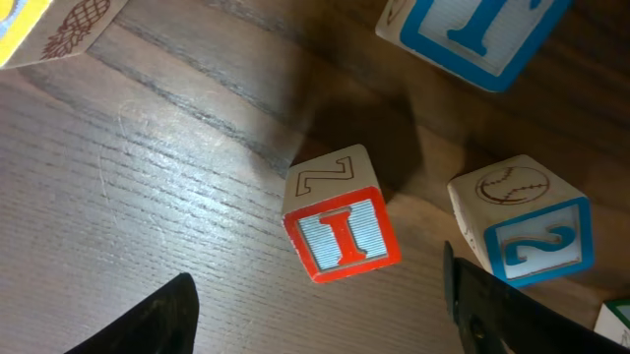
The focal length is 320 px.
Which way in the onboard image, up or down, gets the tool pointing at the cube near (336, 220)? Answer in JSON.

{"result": "up"}

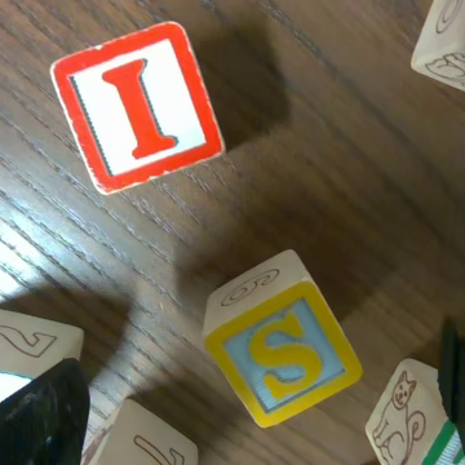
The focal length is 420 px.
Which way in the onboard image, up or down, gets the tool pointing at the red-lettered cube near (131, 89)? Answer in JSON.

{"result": "up"}

